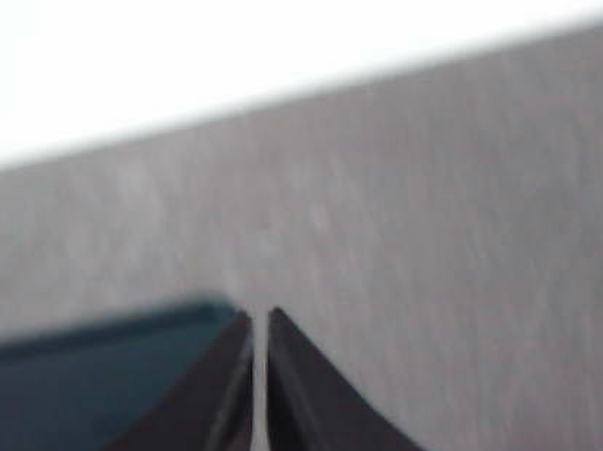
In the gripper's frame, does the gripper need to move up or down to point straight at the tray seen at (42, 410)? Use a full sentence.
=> In the tool frame, the vertical direction toward the tray seen at (42, 410) is down.
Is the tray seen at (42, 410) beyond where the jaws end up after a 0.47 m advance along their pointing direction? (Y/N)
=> N
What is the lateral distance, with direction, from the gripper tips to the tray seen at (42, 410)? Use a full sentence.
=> Laterally, the tray seen at (42, 410) lies away from the gripper tips by 12.5 cm left.
